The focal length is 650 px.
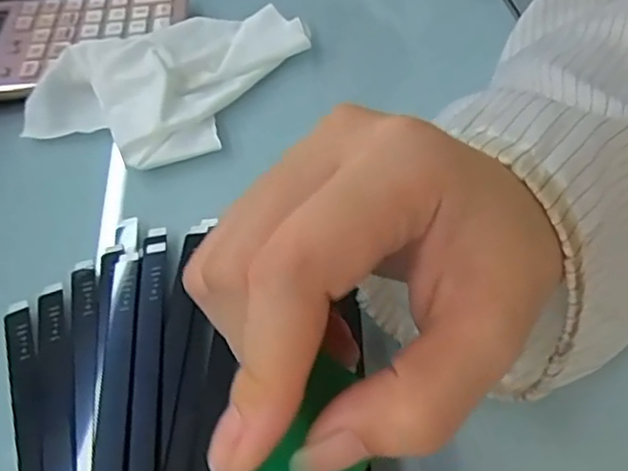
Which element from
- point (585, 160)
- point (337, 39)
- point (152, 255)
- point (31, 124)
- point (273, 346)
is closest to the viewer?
point (273, 346)

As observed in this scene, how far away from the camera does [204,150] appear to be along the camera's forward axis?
1.167ft

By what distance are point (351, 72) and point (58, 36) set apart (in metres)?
0.531

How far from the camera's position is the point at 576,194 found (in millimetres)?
184

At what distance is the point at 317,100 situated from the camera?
35.10 inches

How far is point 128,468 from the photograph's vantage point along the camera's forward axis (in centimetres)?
22.8

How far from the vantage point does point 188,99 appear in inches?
15.00

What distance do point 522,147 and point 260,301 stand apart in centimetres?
9.5

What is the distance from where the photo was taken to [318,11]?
779 mm

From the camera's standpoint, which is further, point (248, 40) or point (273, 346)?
point (248, 40)

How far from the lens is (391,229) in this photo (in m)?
0.144

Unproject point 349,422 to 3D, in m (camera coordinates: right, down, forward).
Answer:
(0.008, 0.042, 0.148)

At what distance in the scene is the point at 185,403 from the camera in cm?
25.2

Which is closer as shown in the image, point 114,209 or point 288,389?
point 288,389

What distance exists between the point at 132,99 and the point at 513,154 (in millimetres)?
254

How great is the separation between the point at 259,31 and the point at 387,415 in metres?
0.310

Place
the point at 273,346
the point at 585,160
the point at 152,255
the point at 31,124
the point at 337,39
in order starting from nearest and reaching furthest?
the point at 273,346, the point at 585,160, the point at 152,255, the point at 31,124, the point at 337,39

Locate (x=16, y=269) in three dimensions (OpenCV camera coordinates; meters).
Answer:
(-0.175, 0.019, 0.399)

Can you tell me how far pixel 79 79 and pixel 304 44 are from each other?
135mm

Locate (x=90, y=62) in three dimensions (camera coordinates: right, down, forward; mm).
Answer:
(-130, -102, 386)

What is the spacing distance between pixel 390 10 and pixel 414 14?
44 mm

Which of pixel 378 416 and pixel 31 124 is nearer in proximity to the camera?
pixel 378 416

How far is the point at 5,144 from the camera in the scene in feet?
1.246
